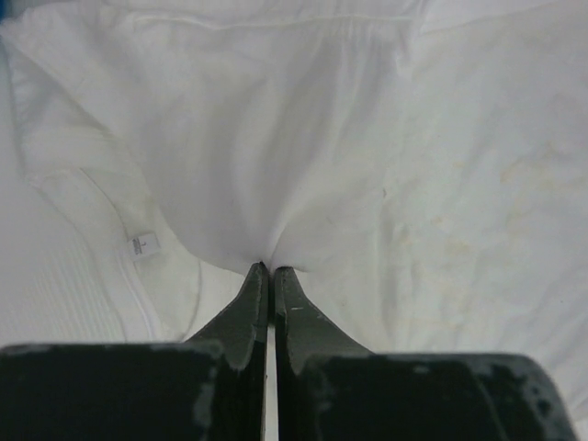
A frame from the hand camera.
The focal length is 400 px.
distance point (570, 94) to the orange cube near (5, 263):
no orange cube in this image
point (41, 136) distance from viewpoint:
239 mm
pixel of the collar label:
(144, 243)
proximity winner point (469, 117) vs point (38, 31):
point (38, 31)
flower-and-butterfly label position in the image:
flower-and-butterfly label not visible
